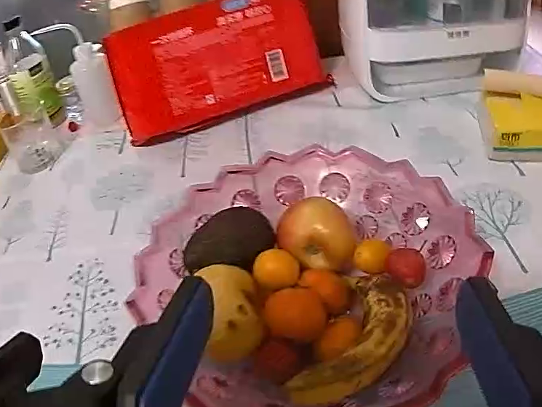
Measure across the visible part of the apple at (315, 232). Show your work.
Actual span ≈ 6.7 cm
Endpoints: (278, 222), (357, 244)
Apparent span = sqrt((357 - 278)^2 + (244 - 222)^2) = 82 px
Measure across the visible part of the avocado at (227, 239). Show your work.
Actual span ≈ 7.3 cm
Endpoints: (187, 240), (276, 239)
Apparent span = sqrt((276 - 187)^2 + (240 - 239)^2) = 89 px
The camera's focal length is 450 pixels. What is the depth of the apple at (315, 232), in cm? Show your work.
Distance = focal length * actual span / apparent span = 450 * 6.7 / 82 = 36.8 cm
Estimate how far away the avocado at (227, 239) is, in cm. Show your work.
Distance = focal length * actual span / apparent span = 450 * 7.3 / 89 = 36.9 cm
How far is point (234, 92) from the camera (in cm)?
57.5
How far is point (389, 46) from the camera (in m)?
0.538
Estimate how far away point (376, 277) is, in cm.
35.2
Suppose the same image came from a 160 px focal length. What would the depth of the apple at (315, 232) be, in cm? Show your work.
Distance = focal length * actual span / apparent span = 160 * 6.7 / 82 = 13.1 cm
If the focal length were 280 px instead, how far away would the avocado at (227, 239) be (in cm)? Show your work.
Distance = focal length * actual span / apparent span = 280 * 7.3 / 89 = 23.0 cm
